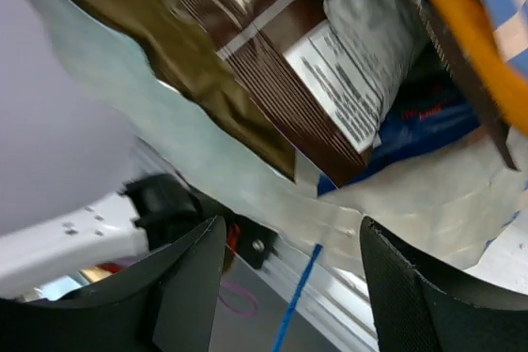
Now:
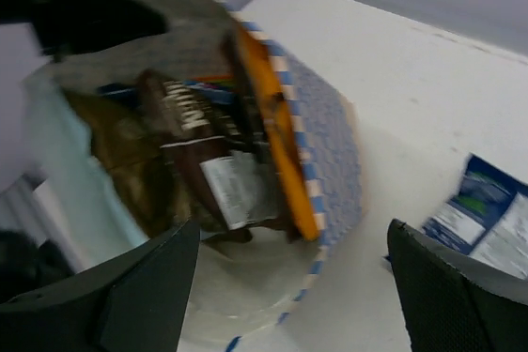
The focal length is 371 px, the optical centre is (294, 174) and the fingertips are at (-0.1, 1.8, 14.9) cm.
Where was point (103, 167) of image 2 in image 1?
[181, 93]
